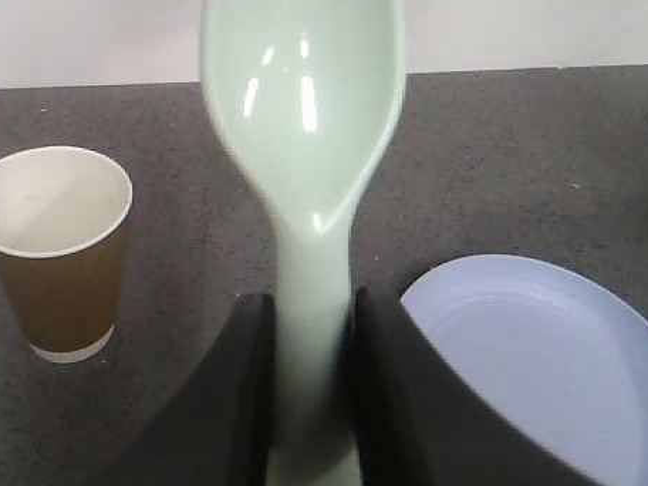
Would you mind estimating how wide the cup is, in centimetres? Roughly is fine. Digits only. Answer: 8
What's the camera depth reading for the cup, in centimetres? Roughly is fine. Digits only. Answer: 46
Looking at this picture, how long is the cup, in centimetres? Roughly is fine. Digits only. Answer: 13
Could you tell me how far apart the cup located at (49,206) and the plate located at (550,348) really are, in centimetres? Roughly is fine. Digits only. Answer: 37
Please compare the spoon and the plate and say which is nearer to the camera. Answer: spoon
